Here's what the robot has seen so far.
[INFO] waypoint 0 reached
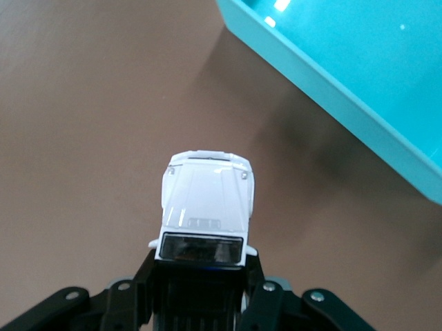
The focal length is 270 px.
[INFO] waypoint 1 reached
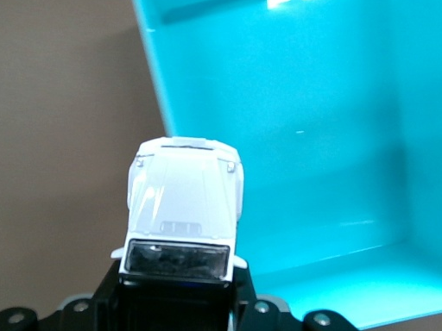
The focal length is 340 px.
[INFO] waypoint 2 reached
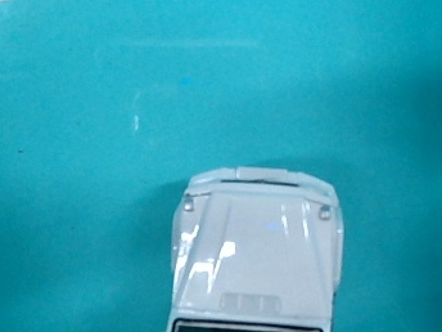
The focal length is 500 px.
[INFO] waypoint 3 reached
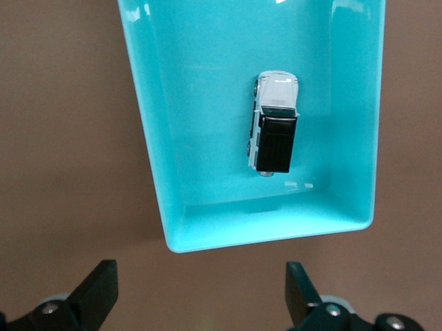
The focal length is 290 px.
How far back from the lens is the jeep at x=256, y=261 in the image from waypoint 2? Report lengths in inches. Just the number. 5.3
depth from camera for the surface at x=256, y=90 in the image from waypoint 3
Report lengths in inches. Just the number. 14.3
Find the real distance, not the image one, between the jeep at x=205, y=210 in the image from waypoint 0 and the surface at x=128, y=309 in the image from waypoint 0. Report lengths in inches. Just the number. 2.2
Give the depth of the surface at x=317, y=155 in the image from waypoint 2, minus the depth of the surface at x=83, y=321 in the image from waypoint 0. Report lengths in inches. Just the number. 3.4
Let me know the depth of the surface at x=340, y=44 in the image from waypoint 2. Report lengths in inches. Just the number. 7.1
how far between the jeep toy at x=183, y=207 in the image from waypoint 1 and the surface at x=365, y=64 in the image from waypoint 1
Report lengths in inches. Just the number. 11.3
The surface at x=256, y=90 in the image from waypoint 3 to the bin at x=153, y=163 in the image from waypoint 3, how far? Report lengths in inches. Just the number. 6.3
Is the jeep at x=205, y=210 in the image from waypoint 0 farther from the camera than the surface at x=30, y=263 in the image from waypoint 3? No.
